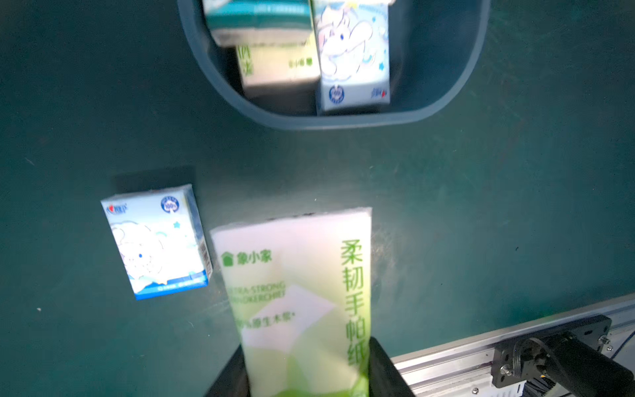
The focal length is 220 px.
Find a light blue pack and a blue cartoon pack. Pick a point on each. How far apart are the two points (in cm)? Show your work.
Light blue pack: pixel (351, 28), depth: about 15.1 cm
Blue cartoon pack: pixel (153, 219), depth: about 15.7 cm
Gap across the image: about 18.5 cm
Depth gap = 15.7 - 15.1 = 0.6 cm
Total distance = sqrt(gap across the image^2 + depth gap^2) = sqrt(18.5^2 + 0.6^2) = 18.5 cm
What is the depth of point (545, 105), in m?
0.227
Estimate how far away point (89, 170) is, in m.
0.163
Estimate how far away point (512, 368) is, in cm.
30.6
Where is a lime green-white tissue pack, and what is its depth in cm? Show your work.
Pixel: (294, 263)
Edge pixels: (230, 302), (370, 302)
Size in the image = 370 - 230 = 140 px
Actual size: about 4.9 cm
Distance = focal length * actual size / size in the image = 220 * 4.9 / 140 = 7.7 cm
